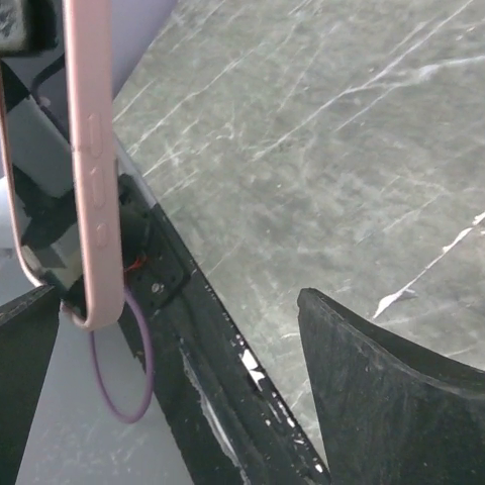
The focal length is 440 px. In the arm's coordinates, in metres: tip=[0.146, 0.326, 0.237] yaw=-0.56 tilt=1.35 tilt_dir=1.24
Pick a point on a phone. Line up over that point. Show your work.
Phone: at (46, 257)
Going straight down, the gripper lands at: (175, 295)
Offset right in the picture: about -0.041 m
Offset up in the picture: about 0.017 m
Picture right, in the arm's axes = (cos(yaw), sin(yaw)) = (cos(-0.56), sin(-0.56)) = (0.847, -0.531)
Picture up, in the arm's axes = (-sin(yaw), cos(yaw)) = (0.531, 0.847)
Move = offset right * picture right + offset up * picture up = -0.041 * (0.847, -0.531) + 0.017 * (0.531, 0.847) = (-0.026, 0.036) m
New position = tip + move = (0.146, 0.326) + (-0.026, 0.036) = (0.120, 0.362) m
Length of the move = sqrt((-0.026)^2 + 0.036^2) = 0.044 m
Lined up to begin with (within 0.02 m)? 0.044 >= 0.02, so no
